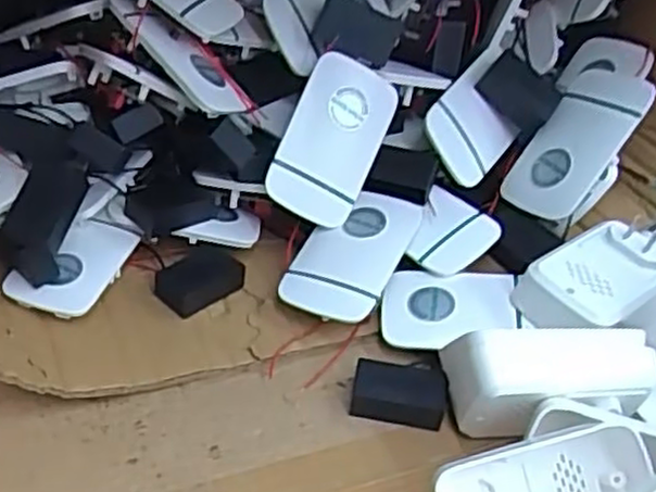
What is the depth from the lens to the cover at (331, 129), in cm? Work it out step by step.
Edge pixels: (366, 66), (299, 216)
True size across the view ≈ 9.9 cm
Apparent size = √((366 - 299)² + (216 - 66)²) = 164 px
Focal length ≈ 800 px
Distance from the camera = focal length · true size / apparent size = 800 · 9.9 / 164 = 48.3 cm
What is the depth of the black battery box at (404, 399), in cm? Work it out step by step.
Edge pixels: (352, 384), (448, 401)
True size across the view ≈ 5.3 cm
Apparent size = √((448 - 352)² + (401 - 384)²) = 97 px
Distance from the camera = focal length · true size / apparent size = 800 · 5.3 / 97 = 43.7 cm
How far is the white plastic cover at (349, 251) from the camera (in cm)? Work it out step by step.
Edge pixels: (382, 194), (314, 315)
True size across the view ≈ 8.3 cm
Apparent size = √((382 - 314)² + (315 - 194)²) = 139 px
Distance from the camera = focal length · true size / apparent size = 800 · 8.3 / 139 = 47.8 cm
